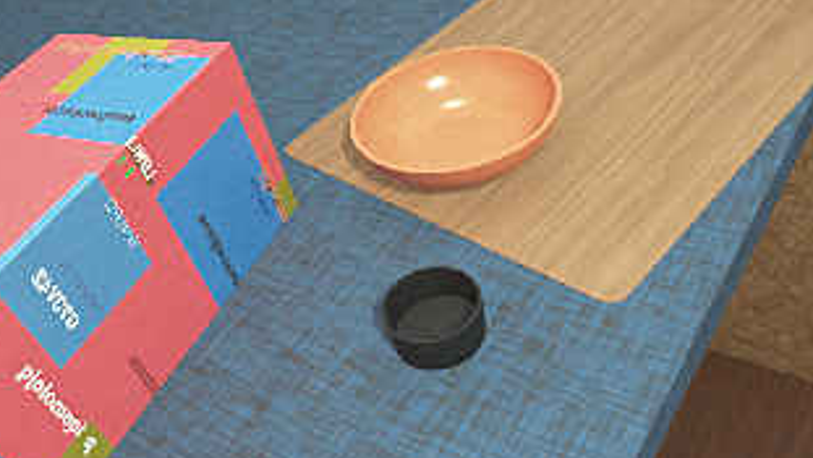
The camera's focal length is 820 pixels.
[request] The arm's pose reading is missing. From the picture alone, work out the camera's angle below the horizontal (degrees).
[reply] Approx. 41 degrees.
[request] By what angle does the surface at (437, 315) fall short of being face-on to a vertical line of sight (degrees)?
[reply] Approx. 0 degrees.
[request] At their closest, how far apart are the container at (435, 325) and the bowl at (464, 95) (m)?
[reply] Approx. 0.051 metres.
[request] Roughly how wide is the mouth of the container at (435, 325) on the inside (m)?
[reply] Approx. 0.040 metres.
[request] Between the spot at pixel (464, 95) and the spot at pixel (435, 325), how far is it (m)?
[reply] Approx. 0.164 metres.
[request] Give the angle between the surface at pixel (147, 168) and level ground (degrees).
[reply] Approx. 90 degrees.
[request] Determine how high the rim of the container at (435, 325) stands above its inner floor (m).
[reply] Approx. 0.017 metres.
